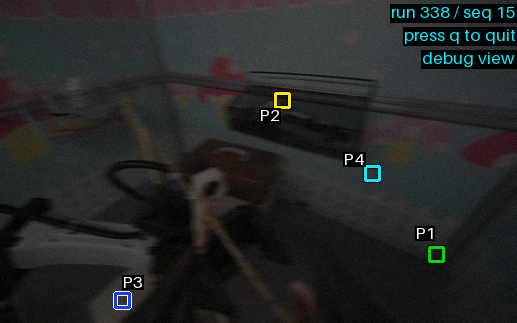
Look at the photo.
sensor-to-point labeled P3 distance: 49.6 cm
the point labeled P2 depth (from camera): 59.0 cm
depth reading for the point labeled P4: 58.3 cm
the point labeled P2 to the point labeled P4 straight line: 36.4 cm
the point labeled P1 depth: 57.9 cm
